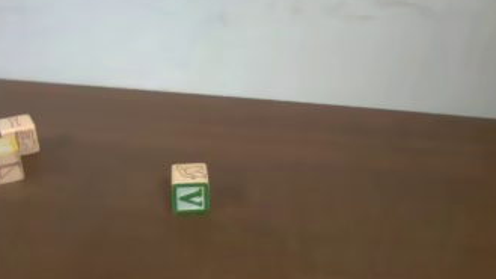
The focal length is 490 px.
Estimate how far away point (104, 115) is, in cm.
56.2
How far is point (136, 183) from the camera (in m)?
0.444
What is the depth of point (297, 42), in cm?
59.0
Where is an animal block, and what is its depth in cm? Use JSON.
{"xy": [189, 174], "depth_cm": 40.3}
